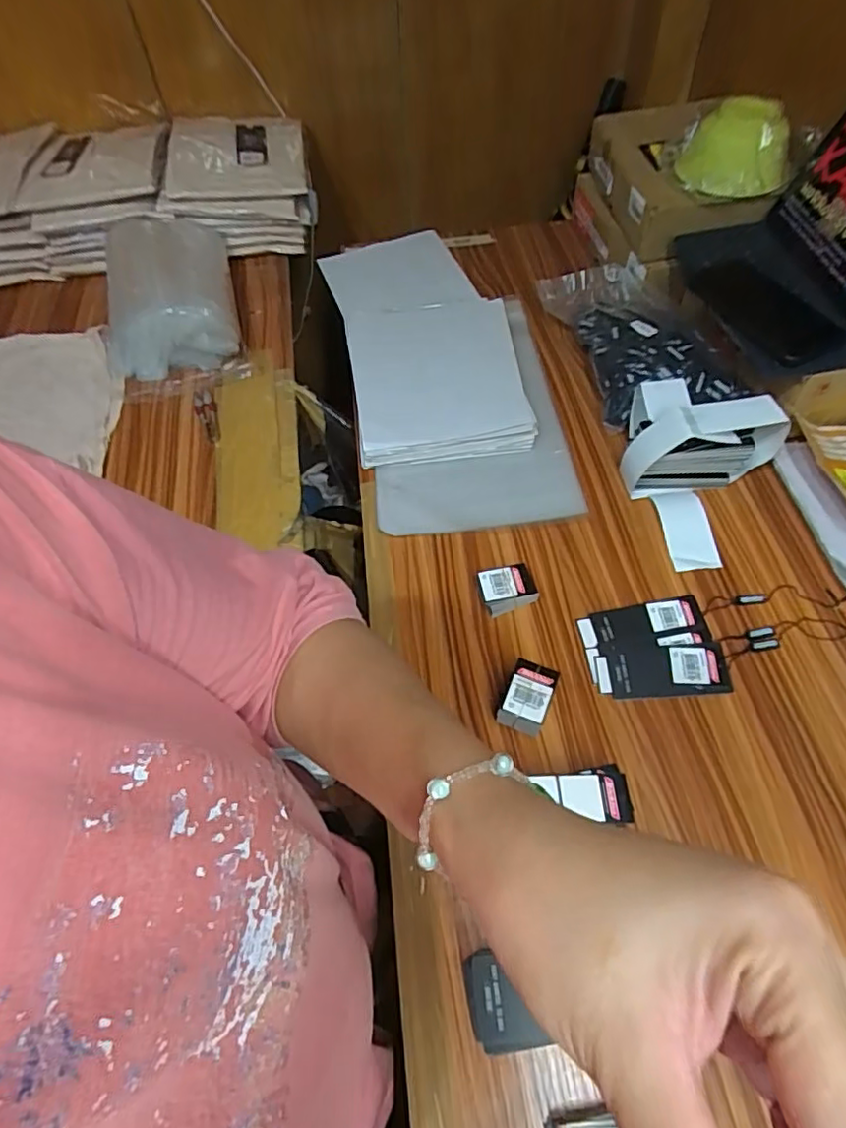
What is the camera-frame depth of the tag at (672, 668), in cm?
54.9
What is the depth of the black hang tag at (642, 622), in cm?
57.6
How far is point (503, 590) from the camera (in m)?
0.585
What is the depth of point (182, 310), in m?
0.807
